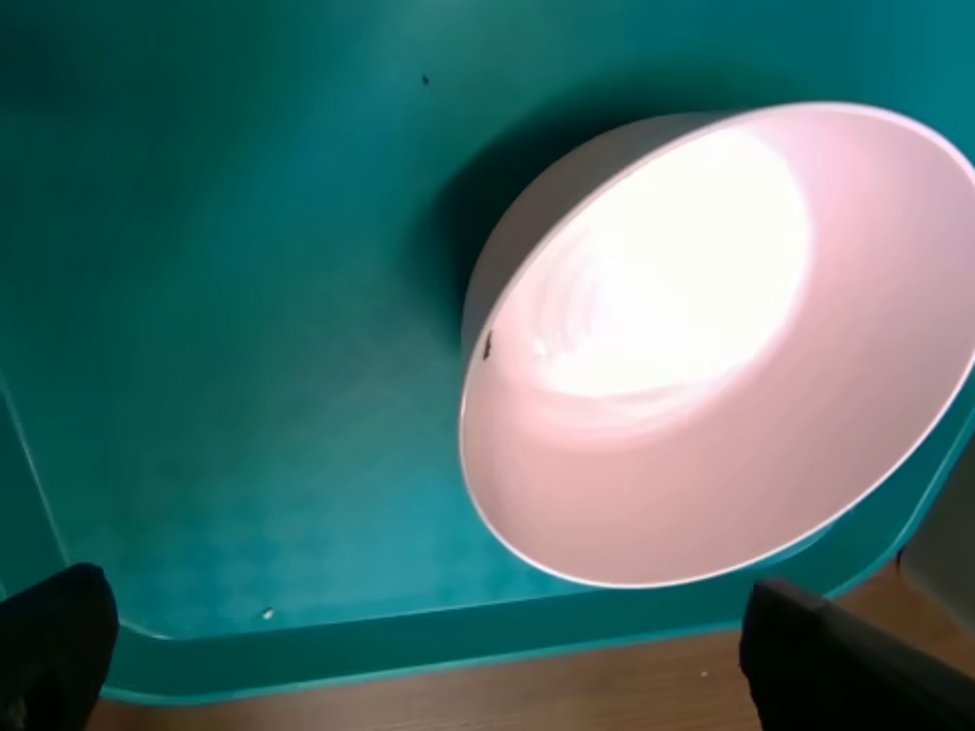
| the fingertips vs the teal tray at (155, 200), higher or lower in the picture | lower |
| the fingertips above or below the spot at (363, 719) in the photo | above |
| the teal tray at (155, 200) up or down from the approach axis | up |
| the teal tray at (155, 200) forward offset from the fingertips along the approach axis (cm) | 7.8 |
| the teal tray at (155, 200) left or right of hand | left |
